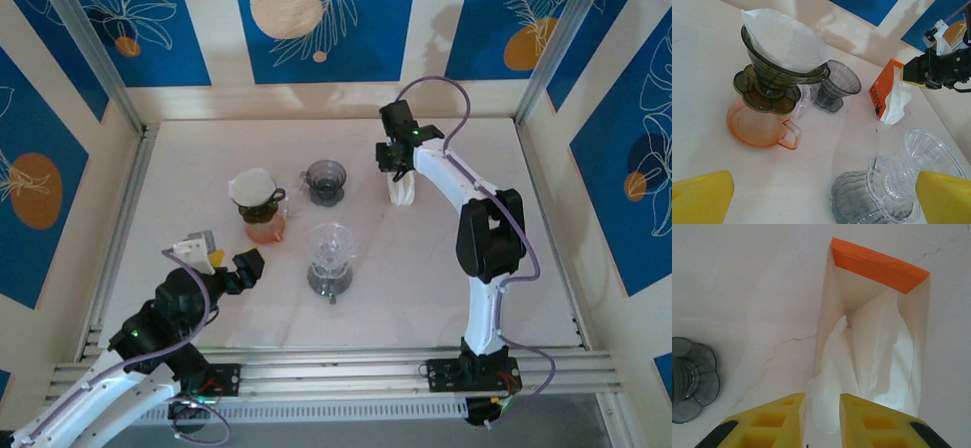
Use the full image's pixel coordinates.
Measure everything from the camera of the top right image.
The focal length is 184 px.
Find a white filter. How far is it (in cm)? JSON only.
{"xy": [784, 39], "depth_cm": 21.5}
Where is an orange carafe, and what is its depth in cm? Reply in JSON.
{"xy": [759, 128], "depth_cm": 29.3}
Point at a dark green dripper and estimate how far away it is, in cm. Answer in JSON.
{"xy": [784, 70], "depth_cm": 19.1}
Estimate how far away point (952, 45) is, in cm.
79.2
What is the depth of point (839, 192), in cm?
28.8
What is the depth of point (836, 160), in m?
0.366
